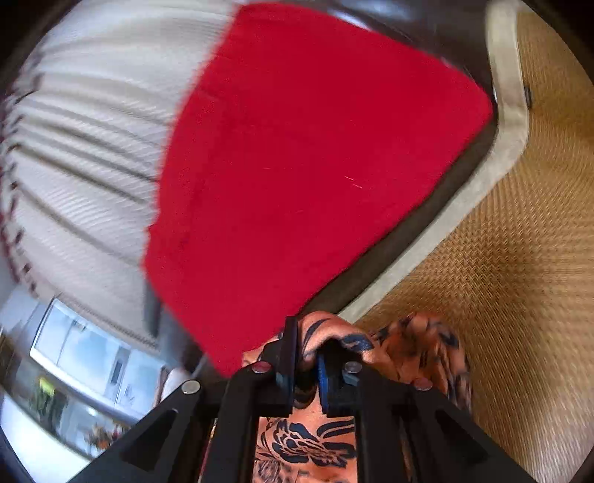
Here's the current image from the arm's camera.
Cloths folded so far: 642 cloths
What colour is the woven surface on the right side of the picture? The woven surface is tan.
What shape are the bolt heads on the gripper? Round
Which is the more distant of the red cushion at <304, 155> and the surface at <260, 230>? the surface at <260, 230>
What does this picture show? A black gripper is at a piece of patterned fabric, with a large plain fabric item, a pale ribbed item and a woven surface around it.
Guess how far the surface at <363, 121> is from the lens. No need to be exact. 0.27 m
The surface at <305, 352> — depth? No need to be exact. 0.09 m
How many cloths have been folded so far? So far, 642 cloths have been folded.
Quick check: how far is the red cushion at <304, 155> from the surface at <363, 121>? No need to be exact. 0.11 m
